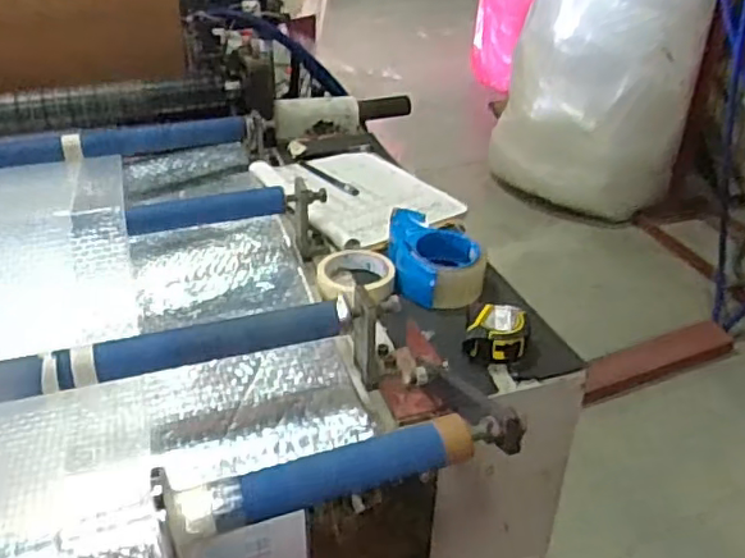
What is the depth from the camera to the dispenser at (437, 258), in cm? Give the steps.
Opposite edges: (421, 212), (421, 307)
True size across the line of sight ≈ 11.7 cm
Size in the image = 307 − 212 = 95 px
Focal length ≈ 710 px
Distance from the camera = focal length × true size / size in the image = 710 × 11.7 / 95 = 87.4 cm
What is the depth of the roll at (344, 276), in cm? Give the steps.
Opposite edges: (315, 272), (395, 277)
True size across the line of sight ≈ 10.0 cm
Size in the image = √((395 − 315)² + (277 − 272)²) = 80 px
Distance from the camera = focal length × true size / size in the image = 710 × 10.0 / 80 = 88.8 cm
